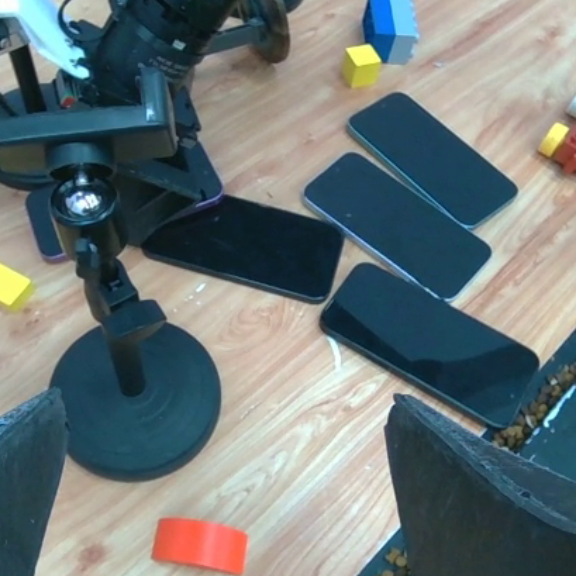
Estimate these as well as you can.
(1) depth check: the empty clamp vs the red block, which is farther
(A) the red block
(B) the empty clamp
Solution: (A) the red block
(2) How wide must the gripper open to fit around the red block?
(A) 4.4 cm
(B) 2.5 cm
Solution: (B) 2.5 cm
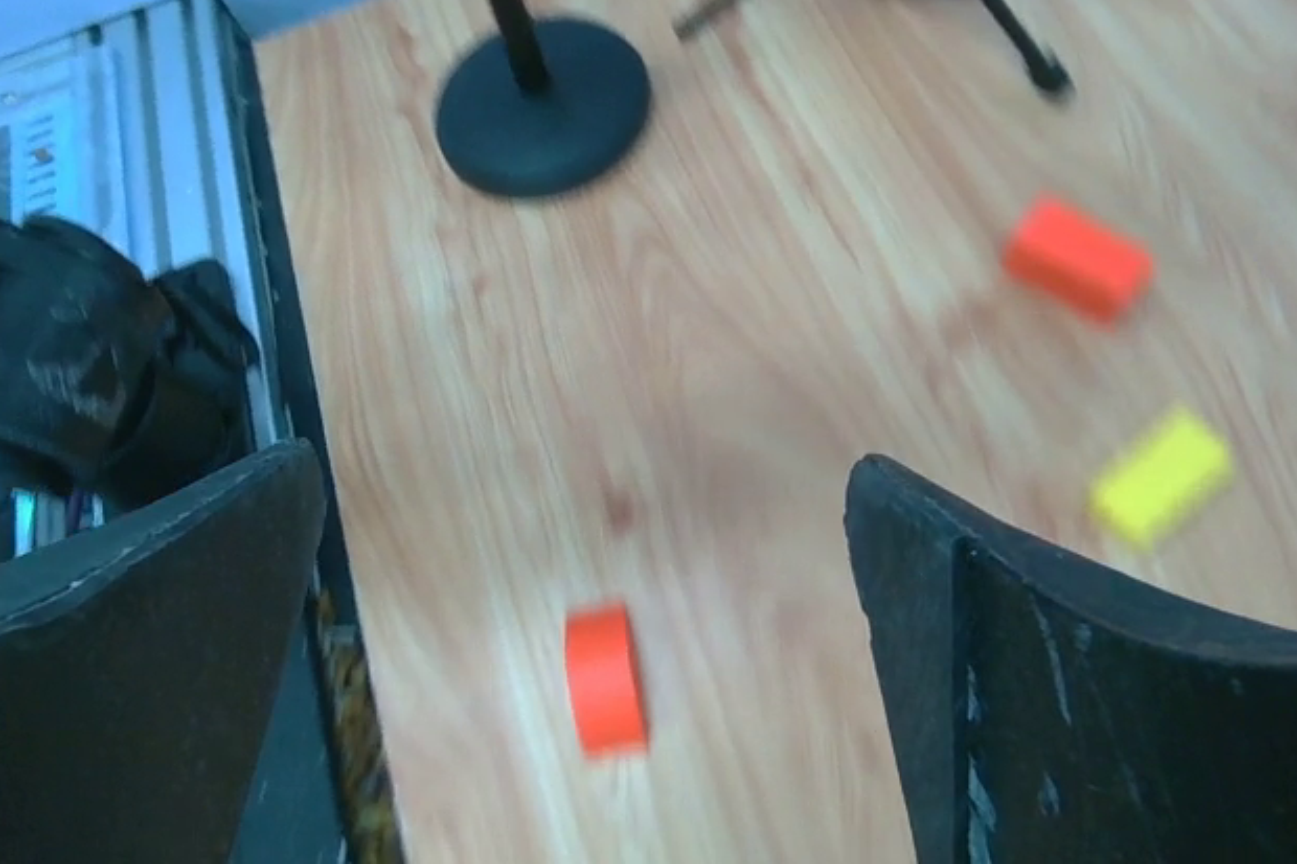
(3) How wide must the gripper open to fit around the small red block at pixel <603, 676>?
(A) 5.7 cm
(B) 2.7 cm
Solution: (B) 2.7 cm
